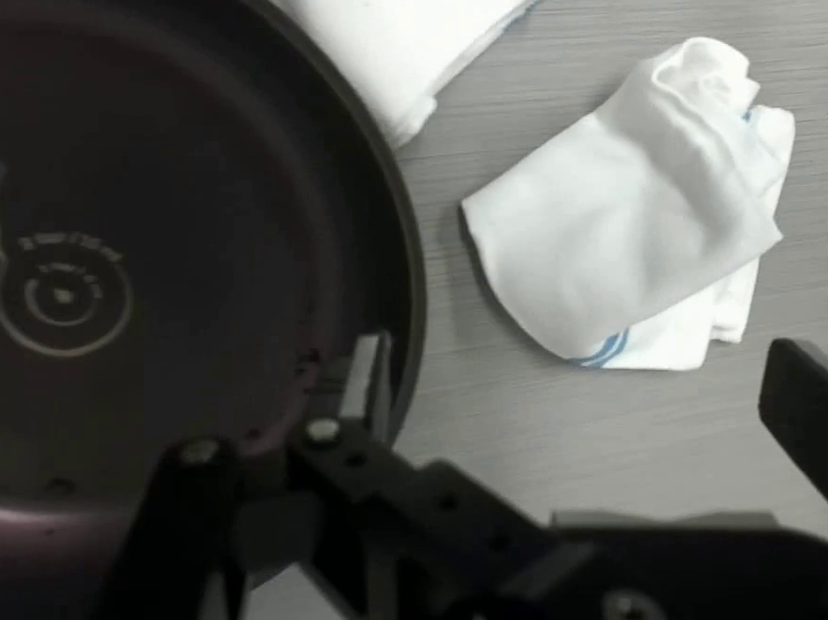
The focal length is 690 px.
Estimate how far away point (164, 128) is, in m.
0.295
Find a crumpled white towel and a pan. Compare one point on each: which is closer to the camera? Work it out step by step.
Crumpled white towel: pixel (622, 219), depth ≈ 36.3 cm
Pan: pixel (124, 153), depth ≈ 29.7 cm
Compare the depths: 29.7 < 36.3
Closer: pan
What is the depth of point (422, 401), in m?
0.379
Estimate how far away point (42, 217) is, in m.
0.299
